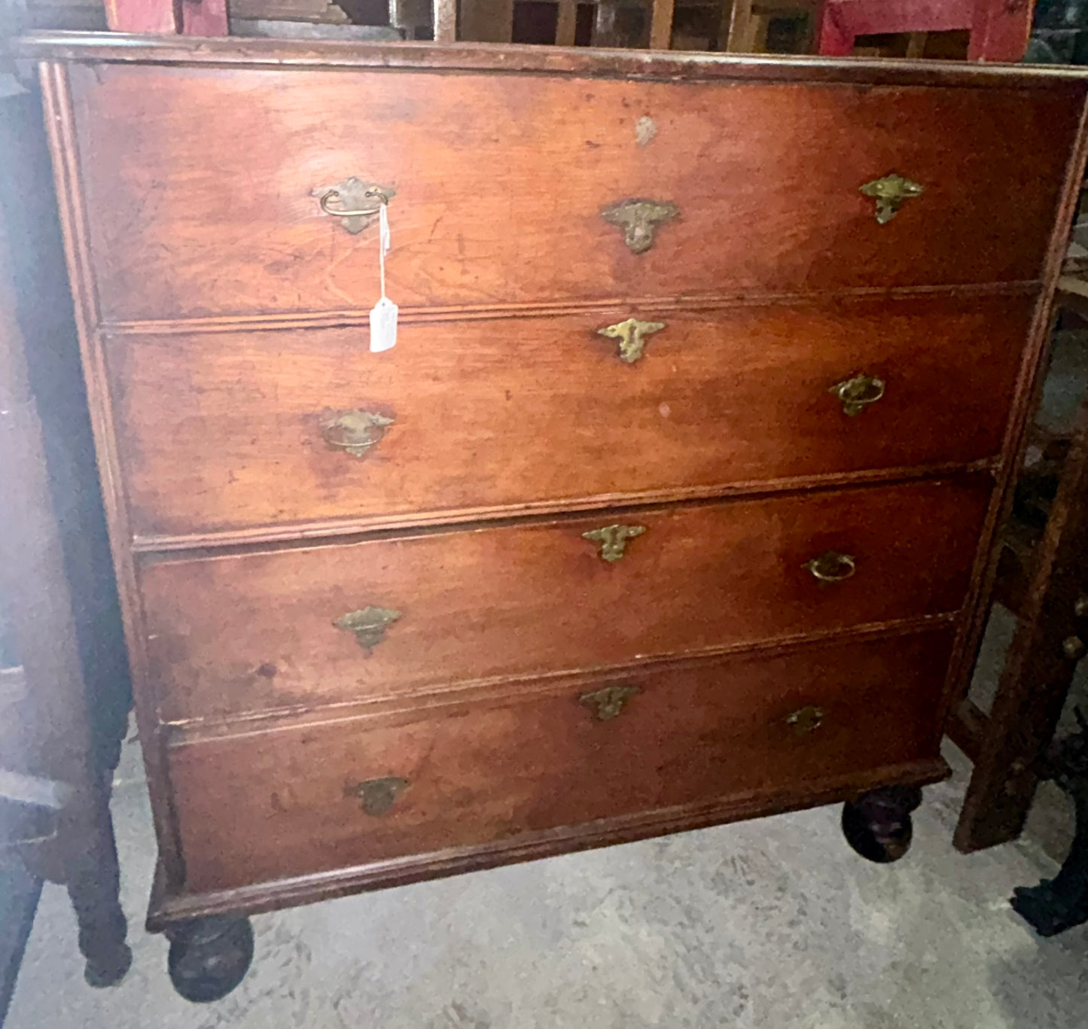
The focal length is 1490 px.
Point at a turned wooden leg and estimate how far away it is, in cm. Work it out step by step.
Pixel: (96, 889)
Opposite edges: (87, 797), (107, 984)
Apparent size = sqrt((107 - 87)**2 + (984 - 797)**2) = 188 px
Physical size ~ 21.9 cm
Distance = focal length * physical size / apparent size = 1490 * 21.9 / 188 = 173.6 cm
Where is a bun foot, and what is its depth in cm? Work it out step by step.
Pixel: (209, 956)
Opposite edges: (175, 989), (247, 918)
Apparent size = sqrt((247 - 175)**2 + (989 - 918)**2) = 101 px
Physical size ~ 11.9 cm
Distance = focal length * physical size / apparent size = 1490 * 11.9 / 101 = 175.6 cm
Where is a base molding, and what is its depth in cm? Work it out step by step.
Pixel: (522, 848)
Opposite edges: (147, 919), (946, 767)
Apparent size = sqrt((946 - 147)**2 + (919 - 767)**2) = 813 px
Physical size ~ 99.4 cm
Distance = focal length * physical size / apparent size = 1490 * 99.4 / 813 = 182.2 cm
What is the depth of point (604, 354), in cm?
155.1
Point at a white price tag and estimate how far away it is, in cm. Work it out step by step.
Pixel: (385, 303)
Opposite edges: (380, 352), (383, 203)
Apparent size = sqrt((383 - 380)**2 + (352 - 203)**2) = 149 px
Physical size ~ 14.6 cm
Distance = focal length * physical size / apparent size = 1490 * 14.6 / 149 = 146.0 cm
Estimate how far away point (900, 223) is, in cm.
158.1
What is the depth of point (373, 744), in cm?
169.2
